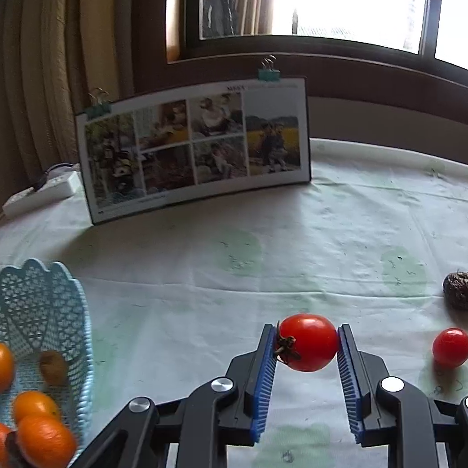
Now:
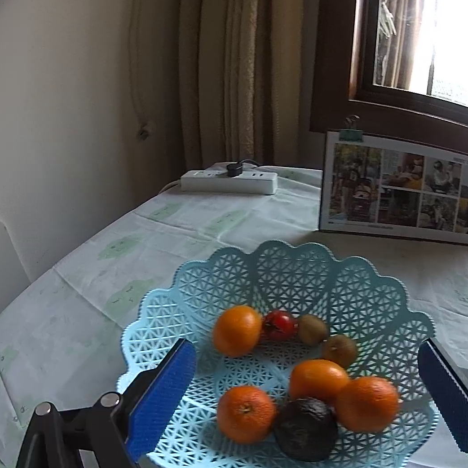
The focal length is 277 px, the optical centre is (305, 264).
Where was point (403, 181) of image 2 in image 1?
[164, 138]
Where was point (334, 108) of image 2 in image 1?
[155, 76]
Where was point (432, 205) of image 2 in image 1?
[209, 152]
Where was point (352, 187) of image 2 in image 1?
[110, 167]
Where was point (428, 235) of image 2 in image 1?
[213, 190]
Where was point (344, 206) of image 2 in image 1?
[108, 190]
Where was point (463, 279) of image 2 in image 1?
[248, 236]
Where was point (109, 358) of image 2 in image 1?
out of view
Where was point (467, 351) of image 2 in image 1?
[223, 347]
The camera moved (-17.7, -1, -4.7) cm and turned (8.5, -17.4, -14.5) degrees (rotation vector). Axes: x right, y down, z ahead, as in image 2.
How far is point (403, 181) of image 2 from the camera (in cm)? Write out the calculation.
Same point in image 1: (164, 138)
Lens distortion: too large to triangulate
Depth by eye ≈ 36.3 cm
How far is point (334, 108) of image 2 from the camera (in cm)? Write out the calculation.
Same point in image 1: (155, 76)
Lens distortion: too large to triangulate
Depth by eye ≈ 73.4 cm
